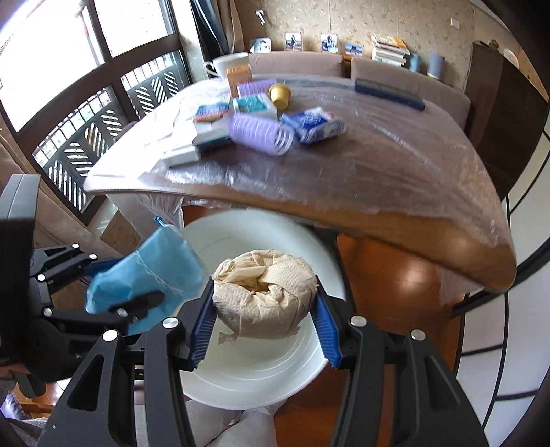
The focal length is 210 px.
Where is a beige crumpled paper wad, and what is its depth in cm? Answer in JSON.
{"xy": [264, 295], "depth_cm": 8.9}
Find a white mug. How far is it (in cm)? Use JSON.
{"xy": [227, 65], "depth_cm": 36.5}
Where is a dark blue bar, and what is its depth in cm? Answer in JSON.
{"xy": [388, 90], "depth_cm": 31.7}
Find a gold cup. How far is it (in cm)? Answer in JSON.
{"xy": [280, 95], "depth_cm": 28.9}
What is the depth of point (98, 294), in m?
0.121
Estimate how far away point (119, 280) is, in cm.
13.5
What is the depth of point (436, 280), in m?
0.873
